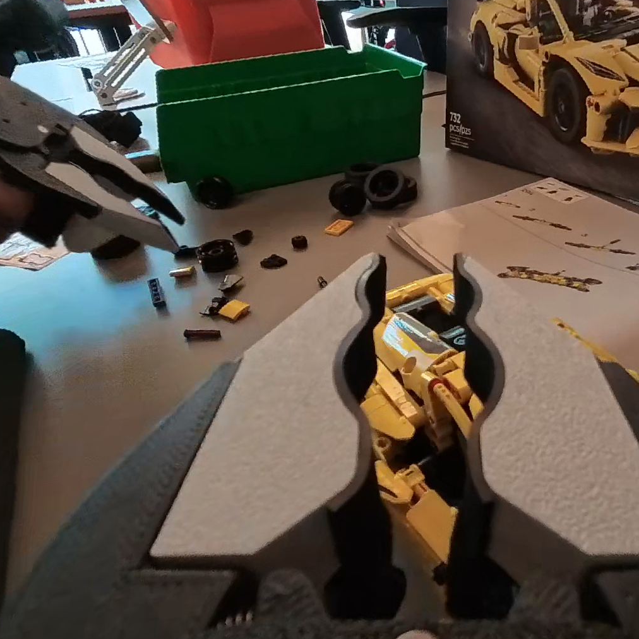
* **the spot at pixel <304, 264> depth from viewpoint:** 433 mm
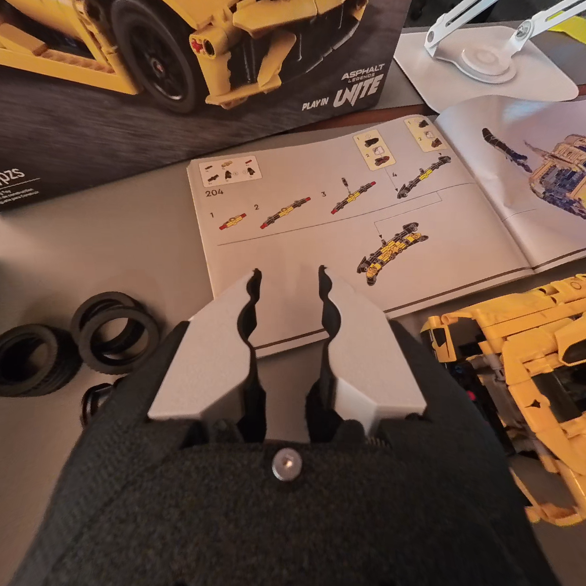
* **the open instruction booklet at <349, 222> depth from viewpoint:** 220 mm
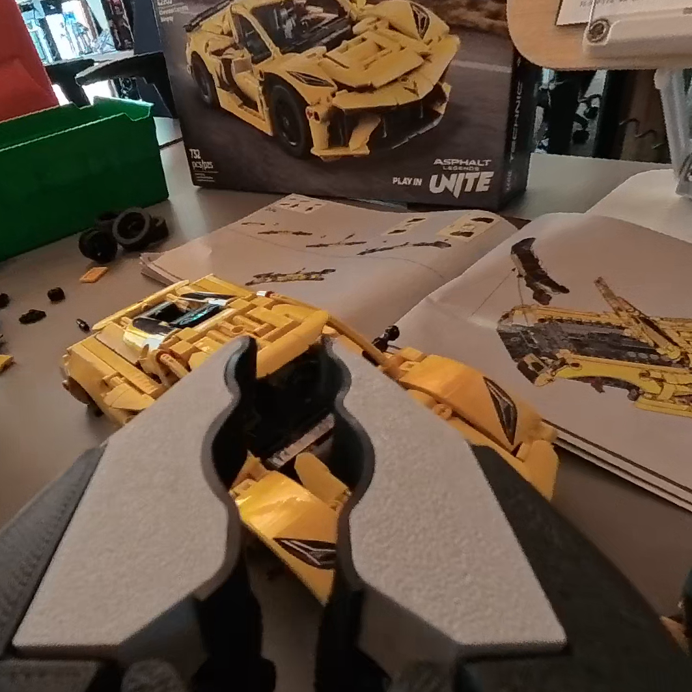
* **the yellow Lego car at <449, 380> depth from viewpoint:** 229 mm
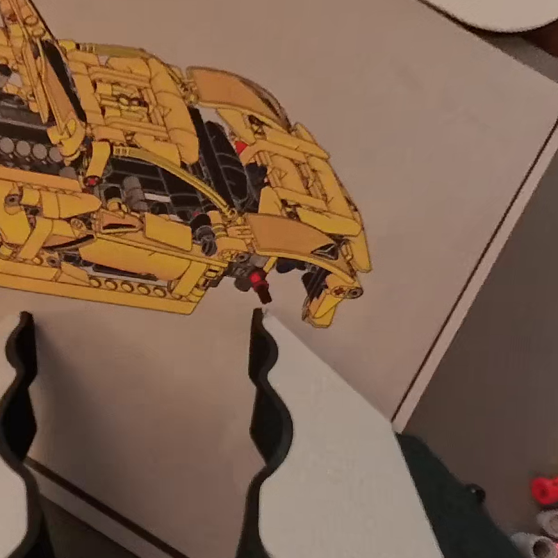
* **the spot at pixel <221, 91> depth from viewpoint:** 174 mm
